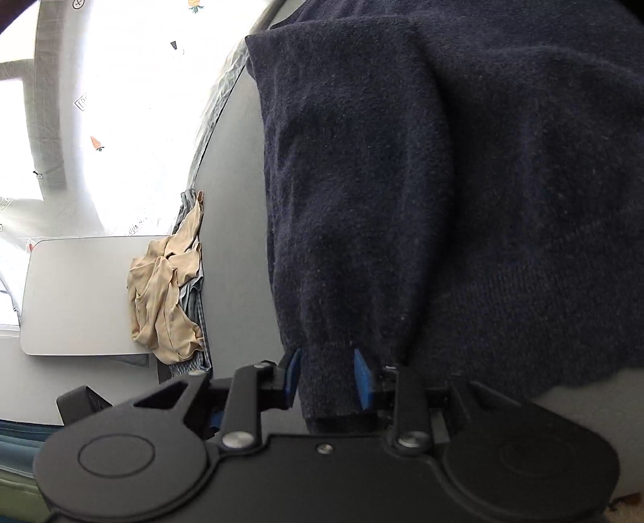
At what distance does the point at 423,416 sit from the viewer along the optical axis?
0.065 metres

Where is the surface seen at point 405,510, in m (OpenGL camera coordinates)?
(0.013, -0.038, -0.037)

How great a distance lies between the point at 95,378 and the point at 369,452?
95.6 cm

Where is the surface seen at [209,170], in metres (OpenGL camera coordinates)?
(-0.276, 0.254, -0.629)

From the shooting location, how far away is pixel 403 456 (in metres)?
0.051

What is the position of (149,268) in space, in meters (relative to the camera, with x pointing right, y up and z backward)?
(-0.463, 0.026, -0.680)

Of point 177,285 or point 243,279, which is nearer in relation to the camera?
point 243,279

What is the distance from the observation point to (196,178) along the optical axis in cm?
76.0

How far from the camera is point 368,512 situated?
0.037 meters

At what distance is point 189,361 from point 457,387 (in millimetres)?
618

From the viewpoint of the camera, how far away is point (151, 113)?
562 millimetres

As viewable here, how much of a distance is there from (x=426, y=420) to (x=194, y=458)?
5.2 cm

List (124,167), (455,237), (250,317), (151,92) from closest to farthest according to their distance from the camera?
(455,237)
(250,317)
(151,92)
(124,167)

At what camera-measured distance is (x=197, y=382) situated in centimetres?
8.1

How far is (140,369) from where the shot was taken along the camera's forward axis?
0.739 m

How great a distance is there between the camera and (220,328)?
49.4 cm

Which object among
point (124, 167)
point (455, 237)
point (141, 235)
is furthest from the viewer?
point (141, 235)

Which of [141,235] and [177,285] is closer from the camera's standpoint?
[177,285]

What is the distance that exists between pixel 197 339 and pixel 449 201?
1.855 ft

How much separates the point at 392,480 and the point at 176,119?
0.822 meters

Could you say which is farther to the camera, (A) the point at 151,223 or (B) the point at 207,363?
(A) the point at 151,223

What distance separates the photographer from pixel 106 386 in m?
0.663

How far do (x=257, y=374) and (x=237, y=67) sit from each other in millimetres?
660
